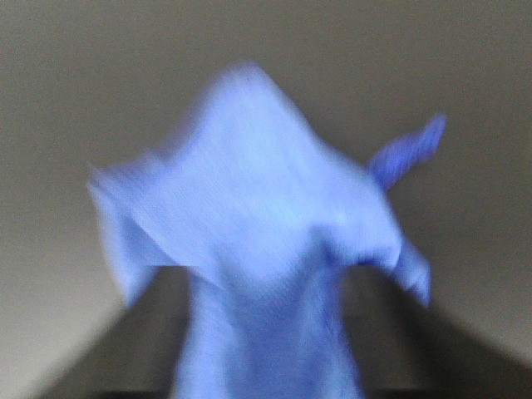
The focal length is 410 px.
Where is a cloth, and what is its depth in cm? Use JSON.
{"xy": [266, 250], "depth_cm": 18.8}
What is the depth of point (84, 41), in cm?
26.1
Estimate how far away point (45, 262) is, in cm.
22.1
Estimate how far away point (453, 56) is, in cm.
21.9
